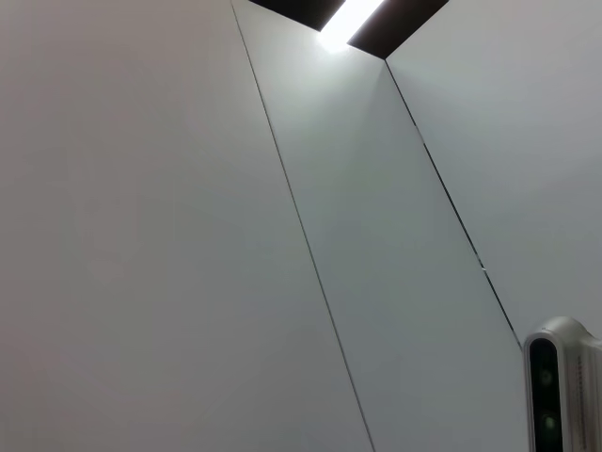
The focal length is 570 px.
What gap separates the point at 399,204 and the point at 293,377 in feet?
1.288

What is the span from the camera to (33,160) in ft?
1.557

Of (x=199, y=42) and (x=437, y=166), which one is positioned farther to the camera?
(x=437, y=166)

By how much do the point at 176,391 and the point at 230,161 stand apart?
0.900 feet

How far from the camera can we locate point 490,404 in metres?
0.754

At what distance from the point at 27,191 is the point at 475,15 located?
2.694ft

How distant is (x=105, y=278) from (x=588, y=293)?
64.9 cm

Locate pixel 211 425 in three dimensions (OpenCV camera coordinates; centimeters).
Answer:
(-6.8, 16.0, 47.0)

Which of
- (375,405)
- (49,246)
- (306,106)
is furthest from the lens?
(306,106)

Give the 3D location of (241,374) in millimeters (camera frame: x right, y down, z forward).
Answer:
(-48, 130, 513)

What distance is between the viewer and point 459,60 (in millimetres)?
1012

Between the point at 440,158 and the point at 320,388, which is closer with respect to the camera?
the point at 320,388

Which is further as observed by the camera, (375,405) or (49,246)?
(375,405)

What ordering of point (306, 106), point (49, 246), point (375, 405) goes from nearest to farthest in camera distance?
point (49, 246) < point (375, 405) < point (306, 106)

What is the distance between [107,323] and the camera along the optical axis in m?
0.450

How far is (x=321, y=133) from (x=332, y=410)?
1.310ft

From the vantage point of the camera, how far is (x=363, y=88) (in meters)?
0.985

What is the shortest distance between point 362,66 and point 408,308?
48.3cm

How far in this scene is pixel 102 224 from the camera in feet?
1.603

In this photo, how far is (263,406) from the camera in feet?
1.686

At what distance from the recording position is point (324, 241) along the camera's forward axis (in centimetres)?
69.2

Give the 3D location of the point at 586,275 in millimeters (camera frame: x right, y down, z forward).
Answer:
(404, 65, 801)

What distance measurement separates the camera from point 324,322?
24.46 inches
